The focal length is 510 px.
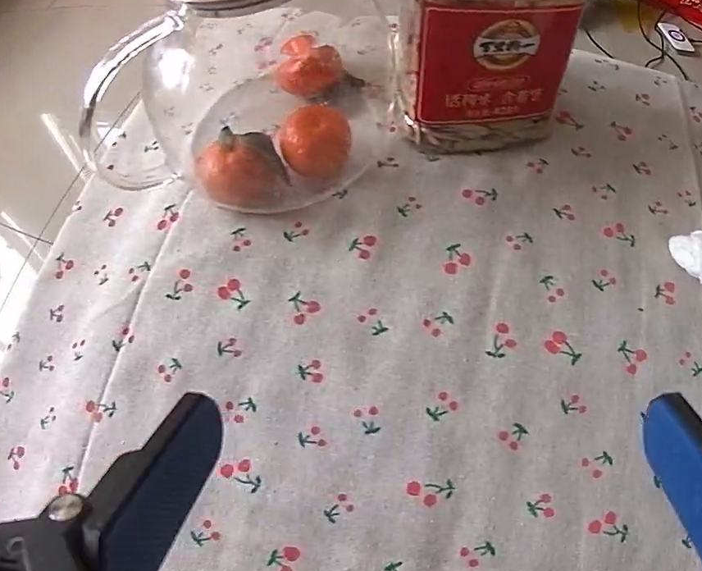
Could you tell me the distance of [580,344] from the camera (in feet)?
0.707

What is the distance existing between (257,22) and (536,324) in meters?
0.182

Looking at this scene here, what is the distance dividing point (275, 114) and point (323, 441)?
0.145m

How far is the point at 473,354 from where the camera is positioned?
219mm

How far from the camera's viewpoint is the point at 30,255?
710 mm

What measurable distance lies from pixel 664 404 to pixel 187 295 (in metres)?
0.213

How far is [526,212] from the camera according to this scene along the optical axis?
25.0 cm

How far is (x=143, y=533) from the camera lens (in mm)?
75

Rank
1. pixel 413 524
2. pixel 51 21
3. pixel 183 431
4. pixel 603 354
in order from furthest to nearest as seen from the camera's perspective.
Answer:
pixel 51 21
pixel 603 354
pixel 413 524
pixel 183 431

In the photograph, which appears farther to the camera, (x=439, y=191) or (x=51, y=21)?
(x=51, y=21)

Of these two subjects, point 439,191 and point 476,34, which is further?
point 439,191

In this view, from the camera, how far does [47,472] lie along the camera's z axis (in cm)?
20.6

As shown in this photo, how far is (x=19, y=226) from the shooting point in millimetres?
737

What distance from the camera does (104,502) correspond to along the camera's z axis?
7.2 cm

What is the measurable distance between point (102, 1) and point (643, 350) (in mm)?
1347

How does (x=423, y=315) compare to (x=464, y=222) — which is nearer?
(x=423, y=315)

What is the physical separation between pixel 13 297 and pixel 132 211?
59.0 cm

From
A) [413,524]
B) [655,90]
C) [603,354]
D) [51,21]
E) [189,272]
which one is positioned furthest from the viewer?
[51,21]

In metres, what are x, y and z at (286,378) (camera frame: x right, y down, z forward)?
(-0.029, 0.041, 0.220)

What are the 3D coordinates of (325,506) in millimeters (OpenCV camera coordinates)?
(-13, 90, 193)

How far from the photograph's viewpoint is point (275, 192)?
0.254m

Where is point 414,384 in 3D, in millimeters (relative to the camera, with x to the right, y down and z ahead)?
(27, 43, 215)

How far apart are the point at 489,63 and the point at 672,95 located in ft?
0.589
